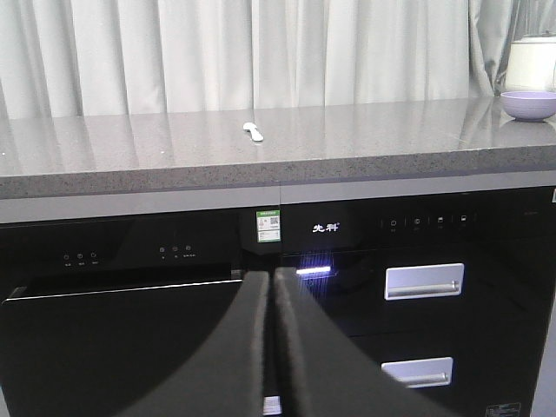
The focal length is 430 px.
Q: Give the range difference of pixel (x=165, y=57) relative to pixel (x=201, y=234). Round it. Use a full sentence.
A: Pixel (x=165, y=57) sits deeper in the scene than pixel (x=201, y=234), by 48 centimetres.
Q: Is pixel (x=215, y=116) farther from the camera than pixel (x=13, y=220)? Return a boolean.
A: True
Q: I'd like the distance from the camera to pixel (x=275, y=15). Round it. Use a full sentence.
A: Pixel (x=275, y=15) is at a depth of 130 centimetres.
